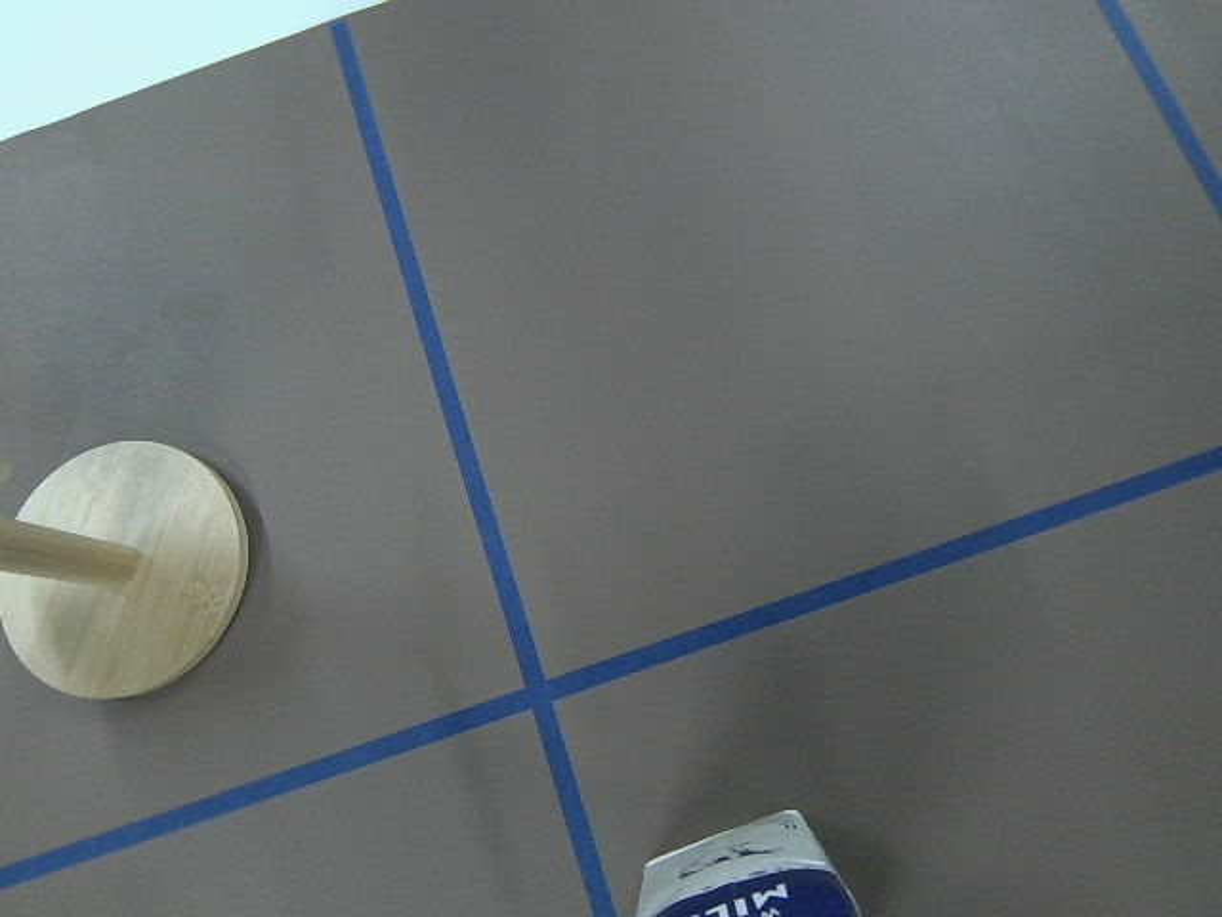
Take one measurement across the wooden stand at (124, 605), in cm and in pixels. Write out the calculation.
Real span ≈ 12.6 cm
Endpoints: (124, 444), (124, 696)
Span in the image = 696 − 444 = 252 px
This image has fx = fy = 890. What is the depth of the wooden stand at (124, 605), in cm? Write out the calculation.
Depth = focal length × real span ÷ span in the image = 890 × 12.6 ÷ 252 = 44.5 cm
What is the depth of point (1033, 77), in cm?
46.5
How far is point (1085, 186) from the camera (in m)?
0.449
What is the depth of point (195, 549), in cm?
43.9
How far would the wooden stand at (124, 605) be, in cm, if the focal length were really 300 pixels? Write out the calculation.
Depth = focal length × real span ÷ span in the image = 300 × 12.6 ÷ 252 = 15.0 cm
